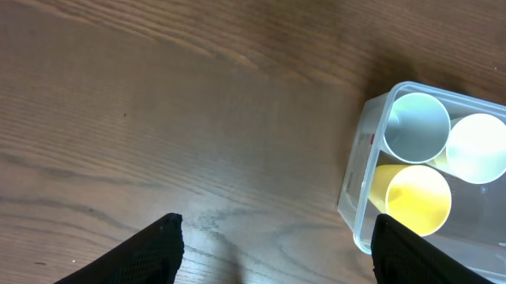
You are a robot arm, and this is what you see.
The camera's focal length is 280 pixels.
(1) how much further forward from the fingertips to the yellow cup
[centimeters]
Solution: 19.0 cm.
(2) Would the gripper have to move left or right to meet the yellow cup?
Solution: Right.
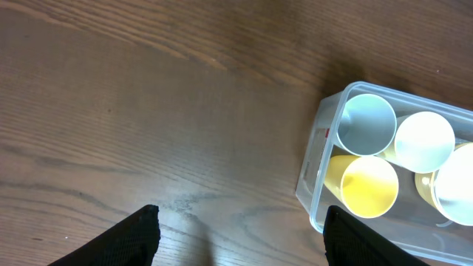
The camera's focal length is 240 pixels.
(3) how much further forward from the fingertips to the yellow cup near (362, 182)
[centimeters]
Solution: 19.1 cm.
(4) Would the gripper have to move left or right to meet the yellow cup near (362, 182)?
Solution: Right.
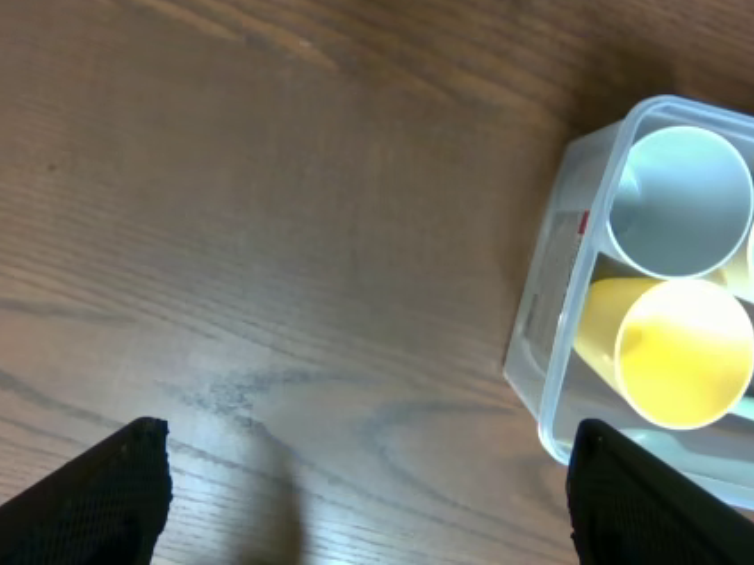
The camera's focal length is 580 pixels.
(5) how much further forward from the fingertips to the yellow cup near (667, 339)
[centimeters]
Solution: 19.5 cm.
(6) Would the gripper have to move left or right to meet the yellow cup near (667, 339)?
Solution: Right.
